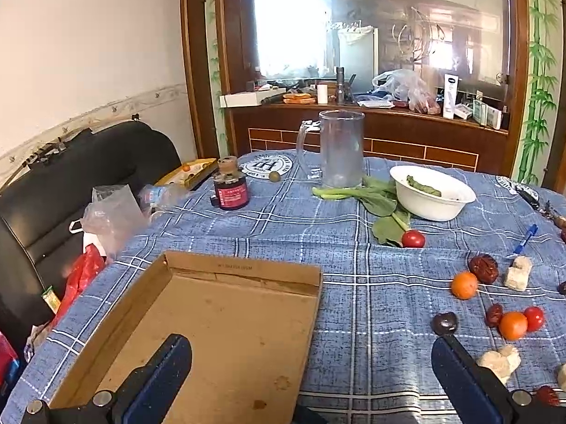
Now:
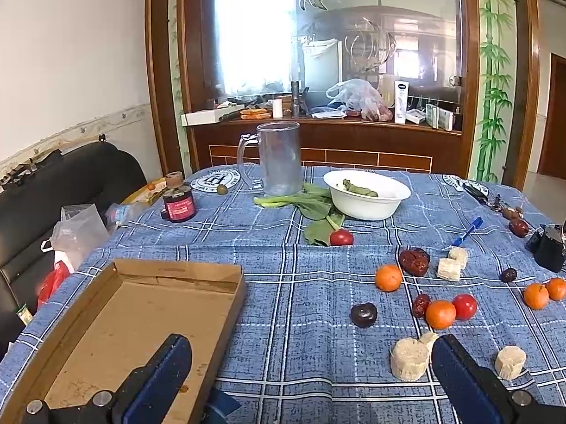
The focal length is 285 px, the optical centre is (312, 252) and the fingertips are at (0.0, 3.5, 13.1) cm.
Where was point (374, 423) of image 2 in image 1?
out of view
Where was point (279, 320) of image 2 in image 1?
[359, 327]
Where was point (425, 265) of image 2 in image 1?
[496, 273]
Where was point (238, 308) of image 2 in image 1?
[315, 312]
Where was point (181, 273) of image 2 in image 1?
[246, 271]
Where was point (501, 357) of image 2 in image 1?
[565, 371]
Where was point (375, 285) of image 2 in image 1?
[451, 292]
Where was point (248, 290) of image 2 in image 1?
[322, 292]
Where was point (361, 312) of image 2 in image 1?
[444, 321]
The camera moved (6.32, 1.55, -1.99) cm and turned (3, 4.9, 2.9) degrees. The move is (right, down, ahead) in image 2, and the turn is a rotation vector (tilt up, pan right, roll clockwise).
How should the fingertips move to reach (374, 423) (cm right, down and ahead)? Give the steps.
Match in image 1: out of view, so can't triangulate
Depth ≈ 19.6 cm
Right of the camera ≈ 5.0 cm
Down from the camera ≈ 13.8 cm
From the fingertips = (right, down, depth) - fingertips = (5.0, 13.8, 19.6) - (0.0, 3.5, 13.1) = (5.0, 10.3, 6.5) cm
Between the fingers? no
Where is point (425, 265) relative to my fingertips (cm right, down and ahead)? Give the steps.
Match in image 1: (496, 273)
Lens distortion: too large to triangulate
Depth ≈ 34.2 cm
Right of the camera ≈ 14.4 cm
Down from the camera ≈ 1.7 cm
From the fingertips = (right, down, depth) - fingertips = (14.4, 1.7, 34.2) - (0.0, 3.5, 13.1) = (14.4, -1.8, 21.1) cm
Between the fingers? no
